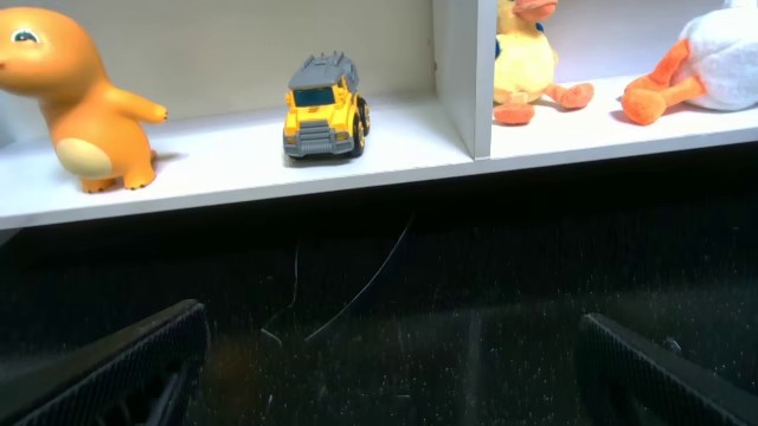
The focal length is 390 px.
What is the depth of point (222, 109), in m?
0.46
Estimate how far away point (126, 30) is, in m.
0.41
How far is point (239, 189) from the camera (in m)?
0.30
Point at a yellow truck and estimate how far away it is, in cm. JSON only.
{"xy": [326, 107], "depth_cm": 31.3}
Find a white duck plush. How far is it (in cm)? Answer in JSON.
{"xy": [699, 71], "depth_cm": 29.1}
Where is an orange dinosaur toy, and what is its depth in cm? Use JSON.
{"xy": [81, 109], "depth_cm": 28.9}
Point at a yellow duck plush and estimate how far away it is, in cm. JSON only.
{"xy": [528, 65], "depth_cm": 33.2}
